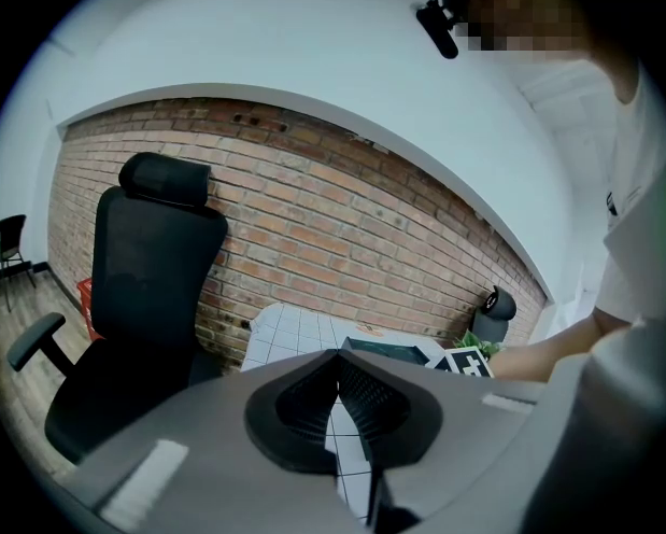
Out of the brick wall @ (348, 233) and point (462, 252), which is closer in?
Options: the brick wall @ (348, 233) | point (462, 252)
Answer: the brick wall @ (348, 233)
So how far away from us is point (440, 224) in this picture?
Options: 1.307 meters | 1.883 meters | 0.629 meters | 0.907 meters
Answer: 0.629 meters
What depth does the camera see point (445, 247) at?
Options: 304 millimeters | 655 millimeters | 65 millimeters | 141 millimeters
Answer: 655 millimeters
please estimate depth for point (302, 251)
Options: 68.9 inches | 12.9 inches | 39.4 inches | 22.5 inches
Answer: 22.5 inches
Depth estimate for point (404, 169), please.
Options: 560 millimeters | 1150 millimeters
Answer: 560 millimeters
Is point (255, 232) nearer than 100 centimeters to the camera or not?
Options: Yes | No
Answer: Yes
